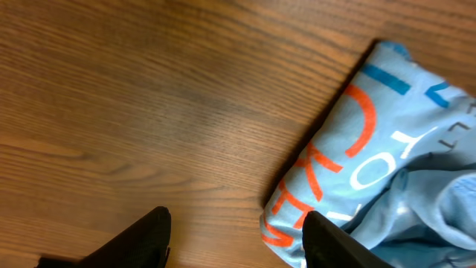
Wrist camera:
Input: How far do I need to slide sideways to line up with the blue cloth seen at [399, 125]? [centimetres] Answer in a sentence.
Output: The off-center distance of the blue cloth seen at [399, 125] from the gripper centerline is 11.4 centimetres right.
Input: How far away along the pointing direction is the blue cloth seen at [399, 125] from the gripper fingertips? [centimetres] Answer in a sentence.
Output: The approach depth from the fingertips to the blue cloth seen at [399, 125] is about 8.4 centimetres.
